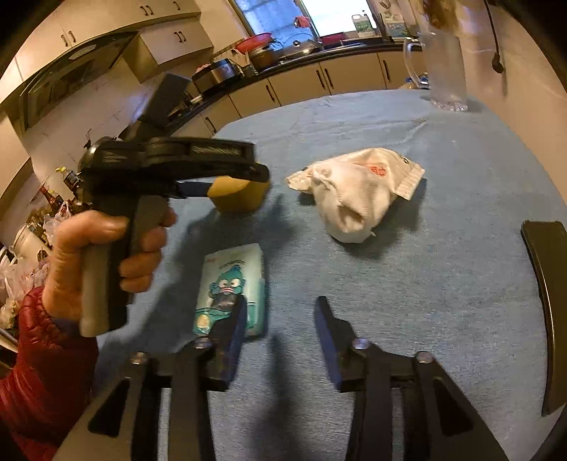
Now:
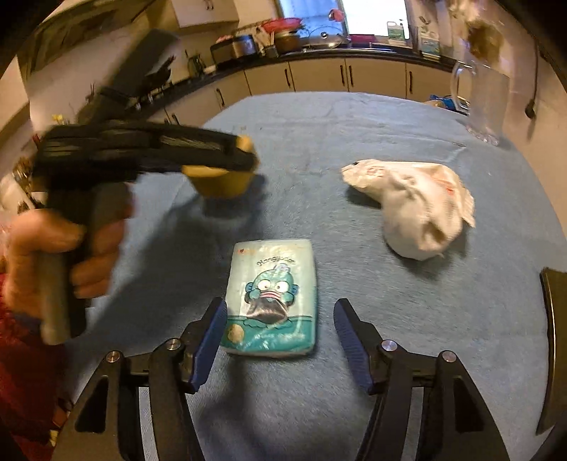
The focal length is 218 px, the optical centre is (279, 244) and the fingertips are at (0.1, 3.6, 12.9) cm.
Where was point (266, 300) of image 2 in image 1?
[224, 294]
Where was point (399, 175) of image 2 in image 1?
[318, 171]
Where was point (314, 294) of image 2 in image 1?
[260, 285]
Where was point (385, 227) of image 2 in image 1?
[322, 219]
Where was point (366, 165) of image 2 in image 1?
[309, 168]
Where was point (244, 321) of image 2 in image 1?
[208, 311]
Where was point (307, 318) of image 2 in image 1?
[251, 304]
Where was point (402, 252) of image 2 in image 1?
[340, 239]
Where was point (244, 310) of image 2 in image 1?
[209, 304]
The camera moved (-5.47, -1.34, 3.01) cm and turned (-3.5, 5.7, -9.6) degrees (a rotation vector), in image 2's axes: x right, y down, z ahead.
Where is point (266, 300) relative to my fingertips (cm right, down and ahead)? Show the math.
Match in image 1: (224, 294)
Lens distortion: small
Without the rotation = (224, 294) rotated by (3.5, -5.7, 9.6) degrees = (194, 270)
Disparity in x = 194 - 266 = -72 px
Pixels from centre = 194 - 279 = -85 px
Depth = (focal length * move right - pixels from centre * move ahead) / disparity = (218 * (-5.47) - (-85) * 3.01) / (-72) = (-1192.46 - (-255.85)) / (-72) = -936.61 / (-72) = 13.0 cm
Right of the camera = (x - centre x) * depth / focal length = (266 - 279) * 13.0 / 218 = -0.8 cm
Down from the camera = (y - centre y) * depth / focal length = (300 - 244) * 13.0 / 218 = 3.3 cm
Offset = (right, down, depth) - fingertips = (-0.8, 3.3, 13.0) - (0.1, 3.6, 12.9) = (-0.9, -0.3, 0.1) cm
Is that point where the fingertips would close? yes
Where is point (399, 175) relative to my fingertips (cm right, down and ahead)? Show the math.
Match in image 1: (318, 171)
Lens distortion: too large to triangulate
Depth: about 12.2 cm
Right of the camera: about 7.9 cm
Down from the camera: about -4.5 cm
Offset = (right, down, depth) - fingertips = (7.9, -4.5, 12.2) - (0.1, 3.6, 12.9) = (7.8, -8.1, -0.7) cm
Is that point where the fingertips would close? no
